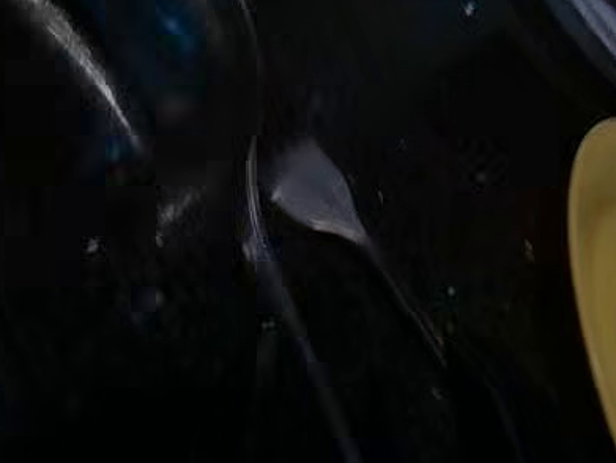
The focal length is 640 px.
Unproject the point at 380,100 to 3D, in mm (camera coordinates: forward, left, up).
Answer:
(197, -22, 40)

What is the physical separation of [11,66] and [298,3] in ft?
0.319

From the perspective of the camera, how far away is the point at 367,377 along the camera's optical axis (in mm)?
115

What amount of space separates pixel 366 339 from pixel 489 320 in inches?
3.22

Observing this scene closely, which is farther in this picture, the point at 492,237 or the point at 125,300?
the point at 492,237

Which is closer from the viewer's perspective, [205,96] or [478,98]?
[205,96]

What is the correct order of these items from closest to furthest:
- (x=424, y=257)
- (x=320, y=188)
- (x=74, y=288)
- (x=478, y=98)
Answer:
1. (x=74, y=288)
2. (x=320, y=188)
3. (x=424, y=257)
4. (x=478, y=98)

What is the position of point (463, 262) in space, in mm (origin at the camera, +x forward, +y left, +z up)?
(192, -47, -9)

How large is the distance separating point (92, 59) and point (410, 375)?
80mm

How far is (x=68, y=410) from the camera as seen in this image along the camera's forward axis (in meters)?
0.086

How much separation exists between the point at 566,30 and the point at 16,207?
0.309m

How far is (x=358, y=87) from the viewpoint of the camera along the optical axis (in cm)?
19.2

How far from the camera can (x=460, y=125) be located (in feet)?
0.736

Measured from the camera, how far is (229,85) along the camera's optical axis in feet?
0.409

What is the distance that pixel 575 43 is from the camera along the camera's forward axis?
1.102 feet

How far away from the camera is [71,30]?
0.351ft

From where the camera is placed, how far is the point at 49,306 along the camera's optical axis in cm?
9.1
